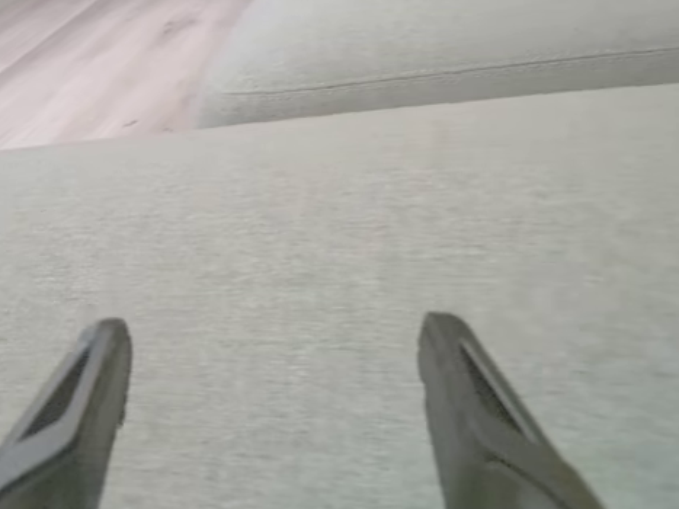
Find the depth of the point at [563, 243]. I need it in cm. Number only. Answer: 24.9
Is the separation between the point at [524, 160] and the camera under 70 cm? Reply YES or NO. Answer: YES
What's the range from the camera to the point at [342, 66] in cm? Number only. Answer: 55.5
